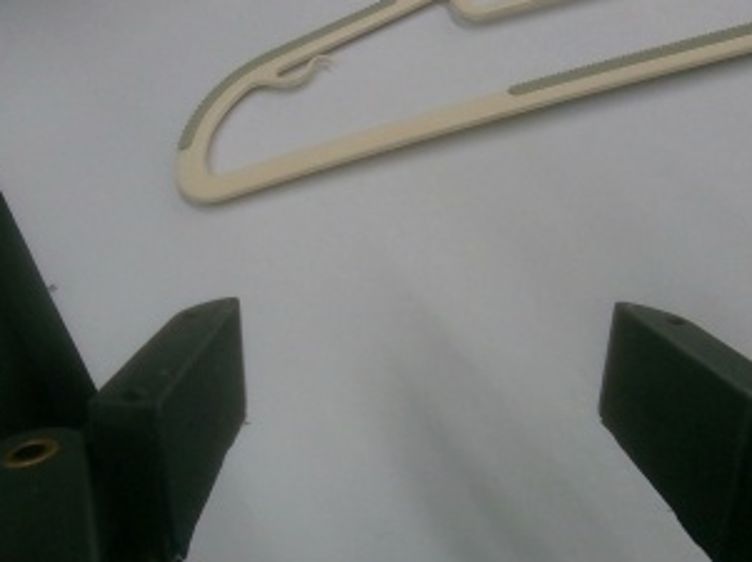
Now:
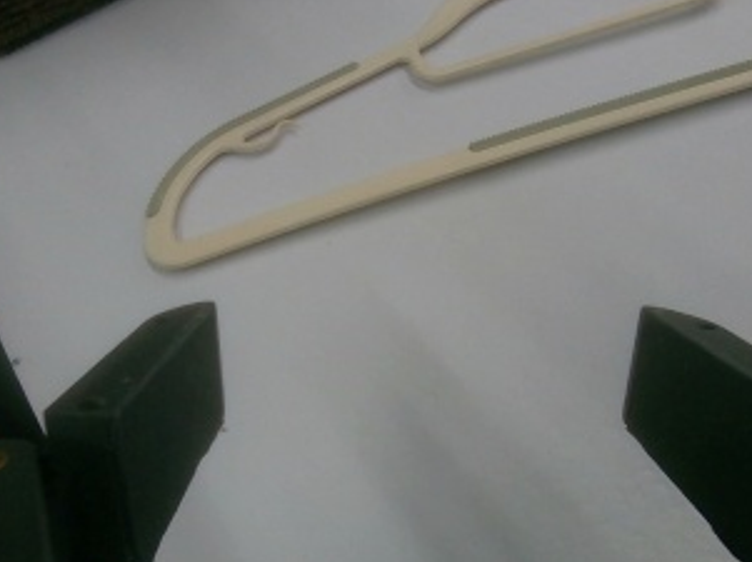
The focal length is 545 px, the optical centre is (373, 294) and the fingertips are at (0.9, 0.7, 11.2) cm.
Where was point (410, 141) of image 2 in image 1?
[448, 82]
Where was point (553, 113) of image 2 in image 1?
[596, 59]
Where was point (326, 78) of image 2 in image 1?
[364, 12]
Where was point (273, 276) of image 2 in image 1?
[303, 215]
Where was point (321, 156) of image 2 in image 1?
[355, 94]
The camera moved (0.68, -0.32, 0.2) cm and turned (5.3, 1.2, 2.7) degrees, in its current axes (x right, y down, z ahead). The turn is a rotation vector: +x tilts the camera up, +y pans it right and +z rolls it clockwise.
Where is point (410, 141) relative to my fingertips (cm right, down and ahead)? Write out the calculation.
Same point in image 1: (448, 82)
Lens distortion: small
Without the rotation = (448, 82) rotated by (-5.3, -1.2, -2.7) degrees = (426, 136)
Disparity in x = 426 - 410 = 16 px
Pixels from centre = 426 - 373 = 53 px
Depth = (focal length · move right - pixels from centre · move ahead) / disparity = (545 · 0.68 - 53 · 0.2) / 16 = (370.6 - 10.6) / 16 = 360 / 16 = 22.5 cm
Right of the camera = (x - centre x) · depth / focal length = (410 - 373) · 22.5 / 545 = 1.5 cm
Down from the camera = (y - centre y) · depth / focal length = (141 - 294) · 22.5 / 545 = -6.3 cm
Offset = (right, down, depth) - fingertips = (1.5, -6.3, 22.5) - (0.9, 0.7, 11.2) = (0.6, -7.0, 11.3) cm
If I closed now, would that point be between the fingertips? no
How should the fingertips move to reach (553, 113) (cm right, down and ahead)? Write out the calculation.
Same point in image 1: (596, 59)
Lens distortion: small, but the parallax is too slight for a reliable depth
Depth by eye ≈ 23.4 cm
Right of the camera = (x - centre x) · depth / focal length = (553 - 373) · 23.4 / 545 = 7.7 cm
Down from the camera = (y - centre y) · depth / focal length = (113 - 294) · 23.4 / 545 = -7.8 cm
Offset = (right, down, depth) - fingertips = (7.7, -7.8, 23.4) - (0.9, 0.7, 11.2) = (6.8, -8.5, 12.2) cm
If I closed now, would that point be between the fingertips? no
